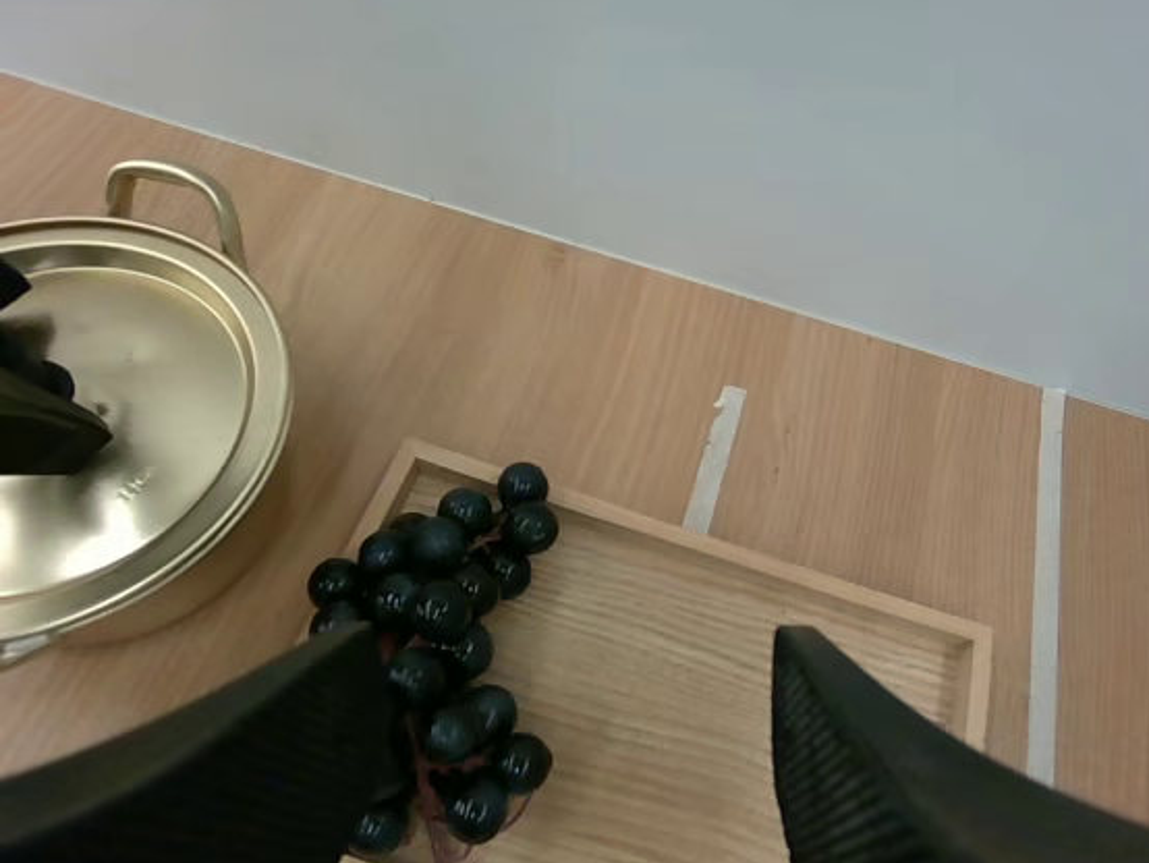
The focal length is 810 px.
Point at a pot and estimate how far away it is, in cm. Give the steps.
Position in the image: (162, 330)
Edge pixels: (146, 160), (146, 629)
Size in the image = 629 − 160 = 469 px
Actual size ≈ 18.0 cm
Distance from the camera = focal length × actual size ÷ size in the image = 810 × 18.0 ÷ 469 = 31.1 cm
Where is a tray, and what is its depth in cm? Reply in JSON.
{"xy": [633, 650], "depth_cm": 32.4}
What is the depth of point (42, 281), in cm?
30.6
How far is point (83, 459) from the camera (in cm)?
26.5
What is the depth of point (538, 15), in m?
0.33
